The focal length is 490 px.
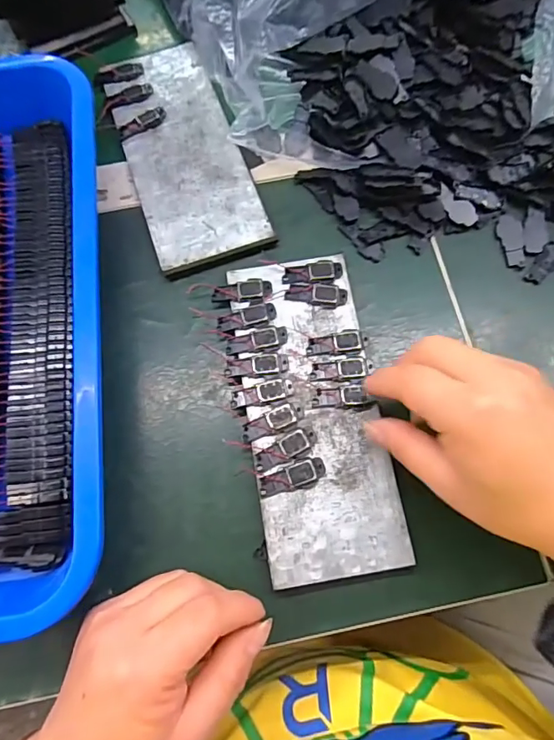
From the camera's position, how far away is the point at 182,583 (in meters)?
0.238

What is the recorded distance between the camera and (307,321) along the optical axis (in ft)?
1.029

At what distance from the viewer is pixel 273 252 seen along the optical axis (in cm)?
33.4

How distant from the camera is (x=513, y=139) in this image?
34.2cm

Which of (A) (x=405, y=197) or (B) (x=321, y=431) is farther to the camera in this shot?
(A) (x=405, y=197)

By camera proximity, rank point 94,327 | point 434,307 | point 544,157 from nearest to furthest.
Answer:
1. point 94,327
2. point 434,307
3. point 544,157

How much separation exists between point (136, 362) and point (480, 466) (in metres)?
0.213

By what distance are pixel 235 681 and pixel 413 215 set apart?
29.4 cm

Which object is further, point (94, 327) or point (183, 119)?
point (183, 119)

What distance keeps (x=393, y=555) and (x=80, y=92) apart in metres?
0.350

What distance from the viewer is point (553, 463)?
0.664ft

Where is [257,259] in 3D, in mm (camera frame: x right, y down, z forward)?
(-13, -76, 333)

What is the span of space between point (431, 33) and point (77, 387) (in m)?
0.364

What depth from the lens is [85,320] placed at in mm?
275

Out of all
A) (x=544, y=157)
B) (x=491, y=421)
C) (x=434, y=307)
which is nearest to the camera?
(x=491, y=421)

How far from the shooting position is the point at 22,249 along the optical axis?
1.050 ft

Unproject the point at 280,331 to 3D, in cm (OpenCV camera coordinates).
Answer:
(0.2, -2.5, 30.8)

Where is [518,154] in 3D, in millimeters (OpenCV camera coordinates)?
(172, -153, 345)

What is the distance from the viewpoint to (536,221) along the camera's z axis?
333 millimetres

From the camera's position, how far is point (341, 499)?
0.278 m

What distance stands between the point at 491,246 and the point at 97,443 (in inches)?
11.11

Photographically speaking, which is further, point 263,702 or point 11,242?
point 11,242

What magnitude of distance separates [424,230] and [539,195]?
8.5 centimetres
